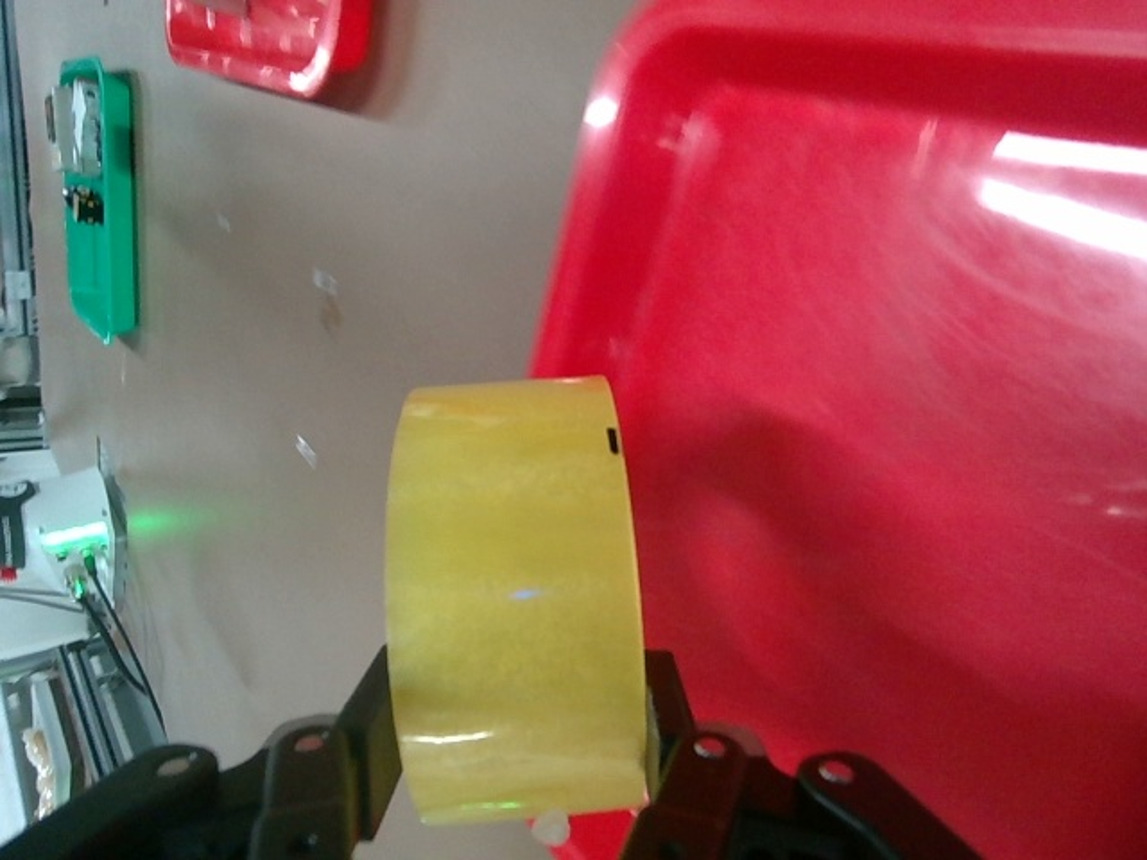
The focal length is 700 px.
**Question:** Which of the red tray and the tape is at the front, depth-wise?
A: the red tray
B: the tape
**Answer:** B

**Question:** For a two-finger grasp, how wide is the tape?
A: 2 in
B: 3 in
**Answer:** A

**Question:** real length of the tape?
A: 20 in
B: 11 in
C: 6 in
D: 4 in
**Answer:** D

